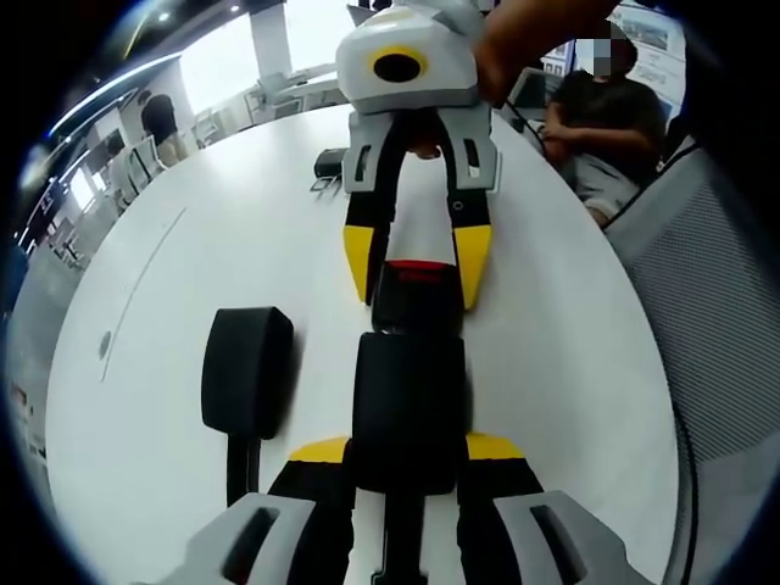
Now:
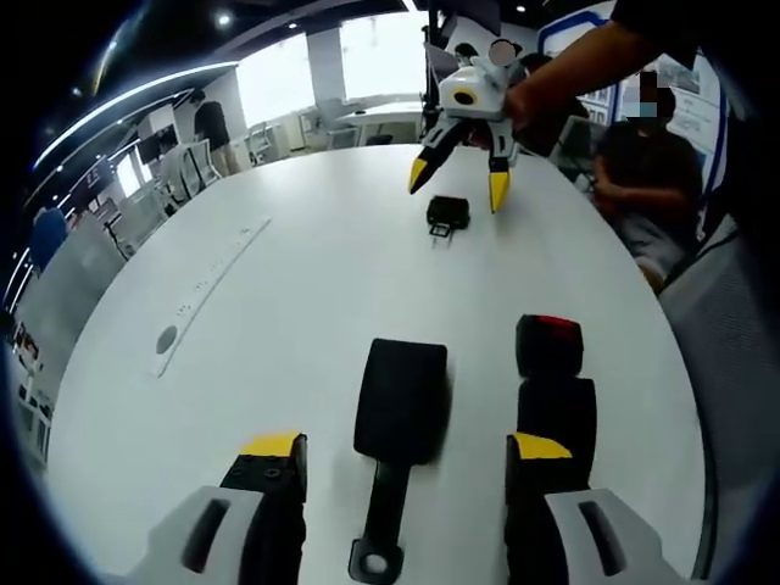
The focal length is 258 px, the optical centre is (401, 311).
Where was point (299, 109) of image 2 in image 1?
[245, 88]
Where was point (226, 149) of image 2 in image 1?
[174, 140]
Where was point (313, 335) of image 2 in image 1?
[195, 314]
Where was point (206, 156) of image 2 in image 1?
[152, 152]
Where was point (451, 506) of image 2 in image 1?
hidden
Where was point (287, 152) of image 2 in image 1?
[233, 133]
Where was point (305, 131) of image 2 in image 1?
[252, 109]
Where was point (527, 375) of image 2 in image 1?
[387, 334]
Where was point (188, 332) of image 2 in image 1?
[118, 331]
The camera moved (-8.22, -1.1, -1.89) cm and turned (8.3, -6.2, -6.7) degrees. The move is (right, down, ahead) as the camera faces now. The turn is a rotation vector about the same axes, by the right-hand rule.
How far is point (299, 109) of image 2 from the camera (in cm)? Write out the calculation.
Same point in image 1: (245, 88)
Lens distortion: too large to triangulate
Estimated depth ≈ 283.9 cm
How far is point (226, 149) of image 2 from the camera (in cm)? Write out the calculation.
Same point in image 1: (174, 140)
Lens distortion: too large to triangulate
Estimated depth ≈ 222.8 cm
